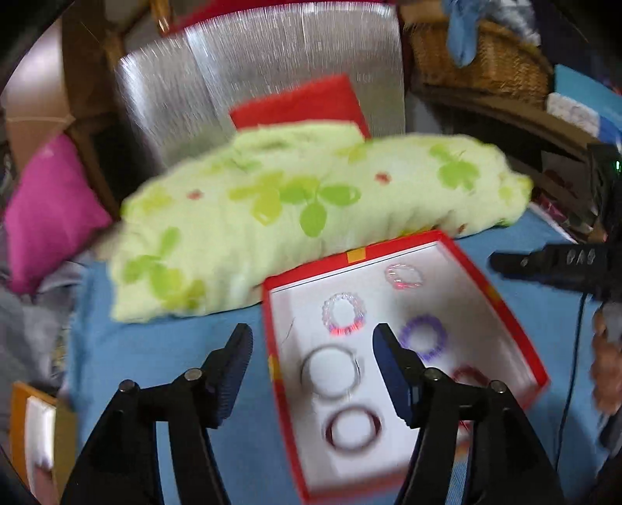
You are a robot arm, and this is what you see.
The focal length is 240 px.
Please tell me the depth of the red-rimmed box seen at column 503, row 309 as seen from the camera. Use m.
around 0.208 m
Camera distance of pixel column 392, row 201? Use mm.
around 262 mm
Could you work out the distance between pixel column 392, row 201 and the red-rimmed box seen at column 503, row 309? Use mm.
around 188 mm
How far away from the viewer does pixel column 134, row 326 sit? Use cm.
around 31.6 cm
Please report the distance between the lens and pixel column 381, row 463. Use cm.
around 15.1 cm
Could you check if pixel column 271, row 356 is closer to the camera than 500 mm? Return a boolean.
true
